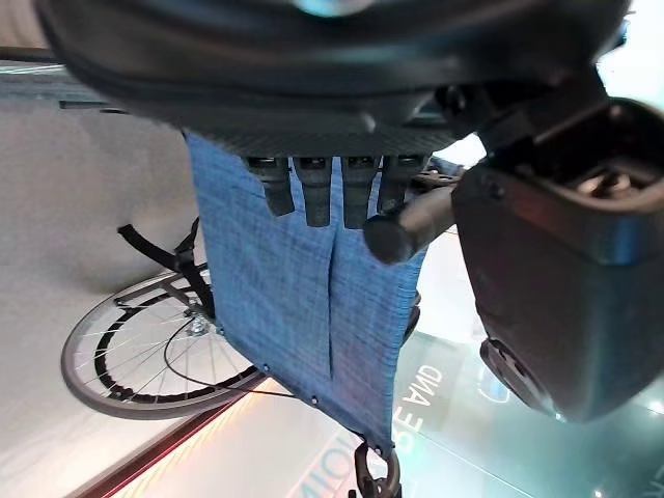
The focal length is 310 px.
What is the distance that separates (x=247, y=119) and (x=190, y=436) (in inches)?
57.77

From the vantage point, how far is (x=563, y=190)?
56 mm

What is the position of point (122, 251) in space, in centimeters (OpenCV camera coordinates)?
(-57.8, -2.1, 81.3)

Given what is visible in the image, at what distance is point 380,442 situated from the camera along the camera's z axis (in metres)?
0.466

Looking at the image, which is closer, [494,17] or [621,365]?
[494,17]

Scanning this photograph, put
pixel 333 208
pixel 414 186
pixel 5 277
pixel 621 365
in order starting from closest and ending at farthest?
pixel 621 365, pixel 414 186, pixel 333 208, pixel 5 277

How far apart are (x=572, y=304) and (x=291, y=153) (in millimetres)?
72

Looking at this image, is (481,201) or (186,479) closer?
(481,201)

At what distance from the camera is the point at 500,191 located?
6.5 centimetres

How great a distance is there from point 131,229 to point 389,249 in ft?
2.865

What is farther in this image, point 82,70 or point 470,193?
point 470,193

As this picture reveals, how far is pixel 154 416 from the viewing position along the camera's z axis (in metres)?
0.543

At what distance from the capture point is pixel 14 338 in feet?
2.155

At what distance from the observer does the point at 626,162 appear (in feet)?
0.181

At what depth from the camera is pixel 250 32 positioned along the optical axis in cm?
4.5

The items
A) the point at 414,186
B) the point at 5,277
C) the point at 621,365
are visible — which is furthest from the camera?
the point at 5,277

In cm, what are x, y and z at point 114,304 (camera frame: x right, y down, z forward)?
(-59.1, 11.4, 80.1)

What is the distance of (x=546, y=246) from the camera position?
0.201ft

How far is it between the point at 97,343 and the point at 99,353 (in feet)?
0.088

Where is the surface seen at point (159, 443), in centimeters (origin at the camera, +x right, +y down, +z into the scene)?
(-65.8, 64.6, 110.1)

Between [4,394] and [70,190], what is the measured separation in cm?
46.7

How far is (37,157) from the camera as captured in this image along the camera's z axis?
605mm

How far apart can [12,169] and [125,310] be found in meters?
0.375
